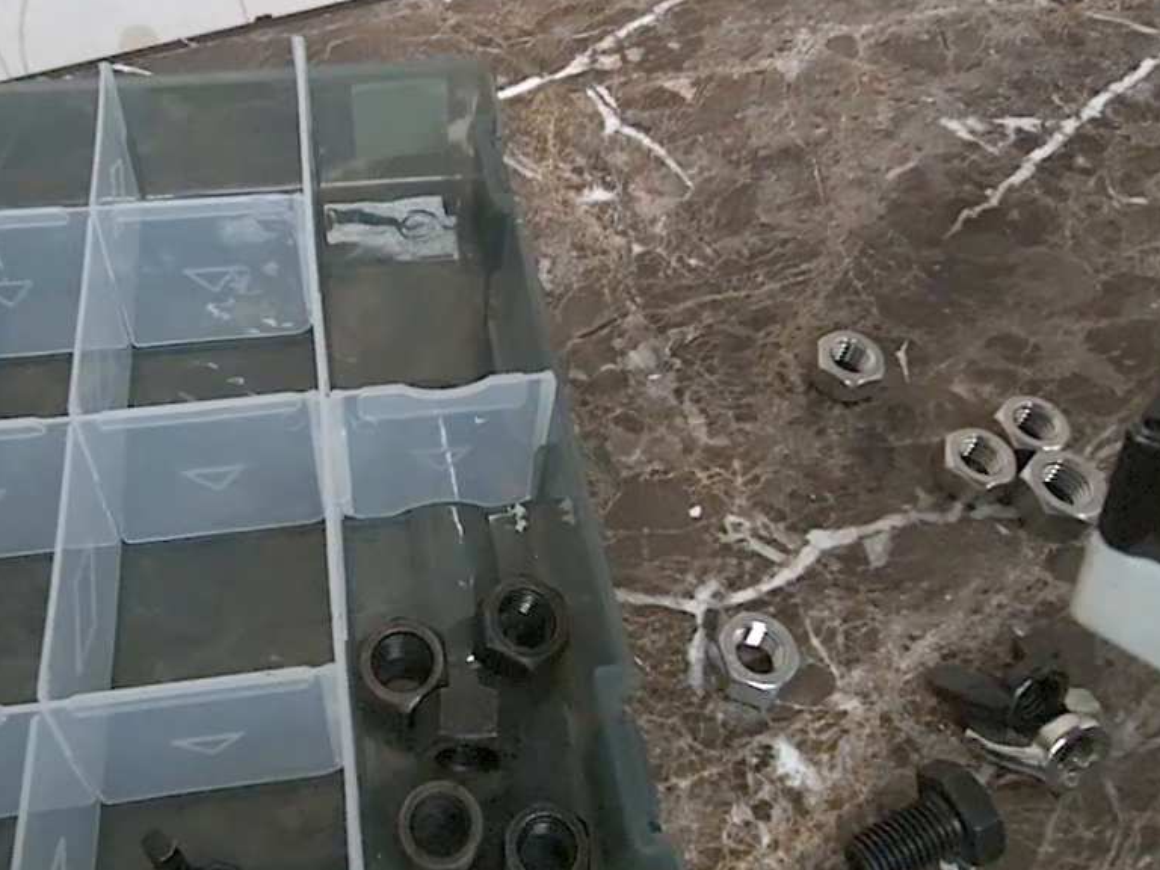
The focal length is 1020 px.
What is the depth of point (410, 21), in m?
0.46
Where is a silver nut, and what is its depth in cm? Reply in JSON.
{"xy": [845, 367], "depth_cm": 35.0}
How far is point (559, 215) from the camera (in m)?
0.39
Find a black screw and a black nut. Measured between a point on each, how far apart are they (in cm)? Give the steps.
Black screw: pixel (946, 826), depth ~ 24.5 cm
Black nut: pixel (552, 852), depth ~ 24.7 cm
Gap in the image plane ~ 9.5 cm
Depth gap = 24.7 - 24.5 = 0.2 cm
Total distance = sqrt(gap in the image plane**2 + depth gap**2) = sqrt(9.5**2 + 0.2**2) = 9.5 cm
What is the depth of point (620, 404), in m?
0.34
